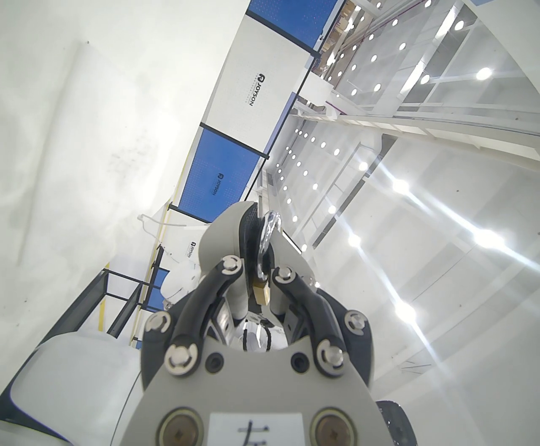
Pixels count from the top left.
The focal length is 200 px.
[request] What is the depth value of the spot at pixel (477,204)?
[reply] It's roughly 4.37m from the lens.
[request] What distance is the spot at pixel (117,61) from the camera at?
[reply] Its depth is about 0.17m.
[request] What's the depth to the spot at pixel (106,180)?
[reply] That's 0.25m.
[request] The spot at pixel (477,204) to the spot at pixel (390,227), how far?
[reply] The distance is about 2.25m.
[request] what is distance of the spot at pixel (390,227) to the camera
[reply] Somewhere near 6.33m.
